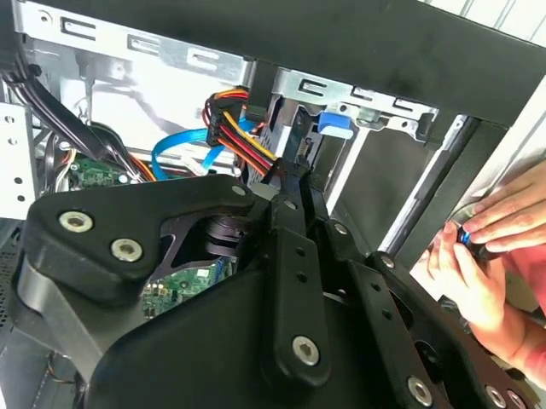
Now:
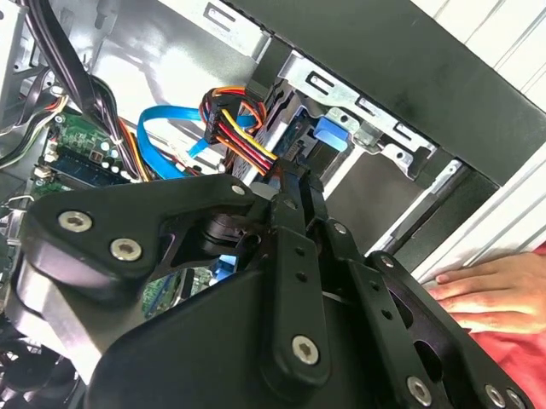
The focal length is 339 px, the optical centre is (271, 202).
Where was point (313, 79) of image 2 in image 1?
[305, 86]
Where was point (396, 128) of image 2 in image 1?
[395, 104]
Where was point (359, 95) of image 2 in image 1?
[353, 87]
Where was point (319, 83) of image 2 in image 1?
[312, 87]
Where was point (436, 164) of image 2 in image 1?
[442, 123]
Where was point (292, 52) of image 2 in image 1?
[278, 68]
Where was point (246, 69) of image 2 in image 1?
hidden
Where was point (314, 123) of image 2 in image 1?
[316, 120]
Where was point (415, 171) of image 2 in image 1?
[423, 135]
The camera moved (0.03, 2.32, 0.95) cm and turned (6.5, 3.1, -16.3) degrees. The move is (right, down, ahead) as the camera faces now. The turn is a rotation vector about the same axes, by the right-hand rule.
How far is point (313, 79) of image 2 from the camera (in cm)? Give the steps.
In image 1: (305, 86)
Lens distortion: small
With the camera's turn undone = (305, 86) rotated by (-6.5, -3.1, 16.3) degrees = (311, 139)
Shift in y = 139 - 79 = 60 px
Pixels from centre = 139 - 202 = -63 px
Depth = (focal length * move down - pixels from centre * move ahead) / shift = (339 * 2.32 - (-63) * 0.95) / 60 = (786.48 - (-59.85)) / 60 = 846.33 / 60 = 14.1 cm
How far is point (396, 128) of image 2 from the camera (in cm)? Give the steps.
In image 1: (395, 104)
Lens distortion: small
With the camera's turn undone = (395, 104) rotated by (-6.5, -3.1, 16.3) degrees = (389, 180)
Shift in y = 180 - 128 = 52 px
Pixels from centre = 180 - 202 = -22 px
Depth = (focal length * move down - pixels from centre * move ahead) / shift = (339 * 2.32 - (-22) * 0.95) / 52 = (786.48 - (-20.9)) / 52 = 807.38 / 52 = 15.5 cm
